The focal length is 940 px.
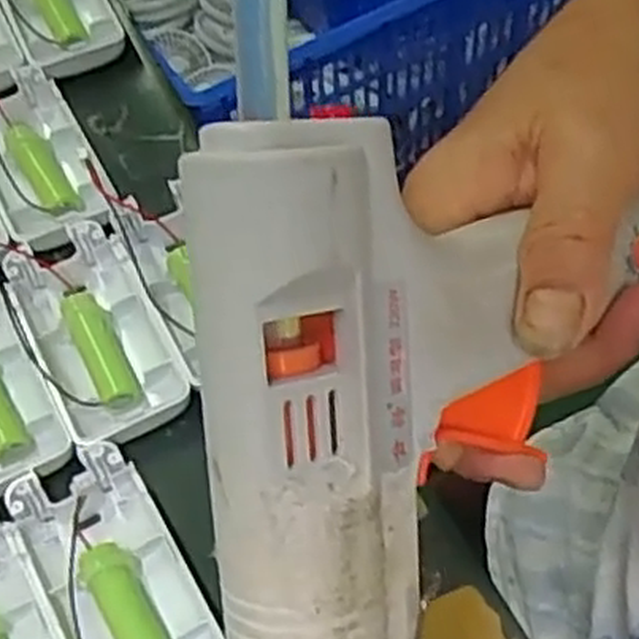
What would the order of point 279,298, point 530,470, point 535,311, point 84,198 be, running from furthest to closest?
1. point 84,198
2. point 530,470
3. point 535,311
4. point 279,298

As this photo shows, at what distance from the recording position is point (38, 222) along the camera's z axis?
15.03 inches

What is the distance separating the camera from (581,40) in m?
0.265

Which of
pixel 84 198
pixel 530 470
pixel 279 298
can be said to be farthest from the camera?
pixel 84 198

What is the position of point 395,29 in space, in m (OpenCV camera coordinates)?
(0.081, -0.303, 1.020)

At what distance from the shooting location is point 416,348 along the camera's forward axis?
22.6cm

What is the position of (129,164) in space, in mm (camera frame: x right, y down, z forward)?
(-81, -65, 414)

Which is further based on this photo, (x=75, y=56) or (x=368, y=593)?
(x=75, y=56)

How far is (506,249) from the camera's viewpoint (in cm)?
24.2

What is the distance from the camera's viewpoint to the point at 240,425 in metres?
0.205

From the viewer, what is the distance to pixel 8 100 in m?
0.417

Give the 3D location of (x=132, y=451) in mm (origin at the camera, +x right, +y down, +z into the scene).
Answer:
(-67, 48, 340)

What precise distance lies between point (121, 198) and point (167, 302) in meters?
0.047

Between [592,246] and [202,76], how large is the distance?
902 mm

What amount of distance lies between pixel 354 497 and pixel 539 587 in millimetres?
205

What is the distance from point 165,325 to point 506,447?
0.145 meters

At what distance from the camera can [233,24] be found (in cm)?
111.5

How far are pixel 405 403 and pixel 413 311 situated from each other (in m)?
0.022

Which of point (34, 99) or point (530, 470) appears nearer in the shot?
point (530, 470)

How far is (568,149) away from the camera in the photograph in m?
0.241

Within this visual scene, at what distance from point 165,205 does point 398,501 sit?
200 millimetres

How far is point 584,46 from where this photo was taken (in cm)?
26.4

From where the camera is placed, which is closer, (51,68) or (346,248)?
(346,248)
